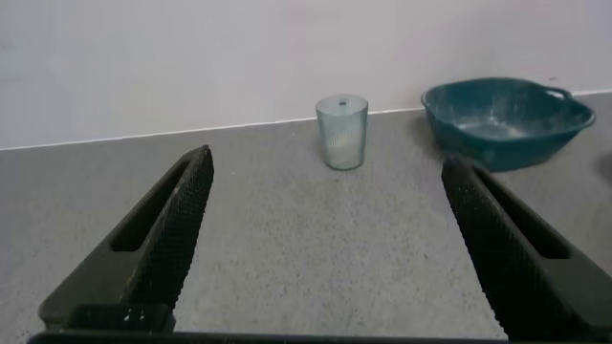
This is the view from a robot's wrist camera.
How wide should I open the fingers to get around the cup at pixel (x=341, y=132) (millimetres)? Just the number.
74
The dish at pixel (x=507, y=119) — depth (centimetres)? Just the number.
56.7
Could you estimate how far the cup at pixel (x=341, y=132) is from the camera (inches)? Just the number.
19.1
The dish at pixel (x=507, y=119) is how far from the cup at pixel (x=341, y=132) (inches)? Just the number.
13.0
